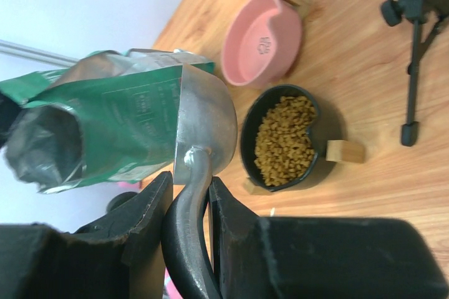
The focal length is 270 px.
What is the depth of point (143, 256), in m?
0.08
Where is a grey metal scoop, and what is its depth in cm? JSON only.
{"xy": [207, 127], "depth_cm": 16.0}
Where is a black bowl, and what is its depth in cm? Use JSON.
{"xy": [325, 129], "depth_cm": 26.7}
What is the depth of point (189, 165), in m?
0.15
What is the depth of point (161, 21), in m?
0.79
